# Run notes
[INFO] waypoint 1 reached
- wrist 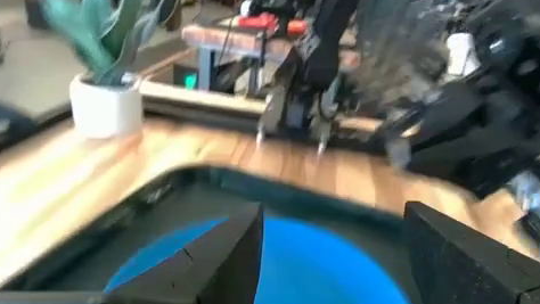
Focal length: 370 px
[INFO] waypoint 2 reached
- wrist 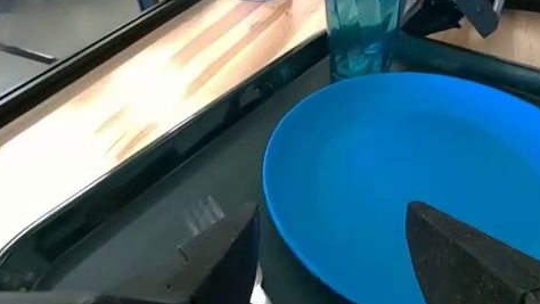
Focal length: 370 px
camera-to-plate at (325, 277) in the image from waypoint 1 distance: 35.1cm
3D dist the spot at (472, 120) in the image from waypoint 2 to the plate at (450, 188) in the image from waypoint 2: 8.6cm
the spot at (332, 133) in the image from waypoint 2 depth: 31.8cm
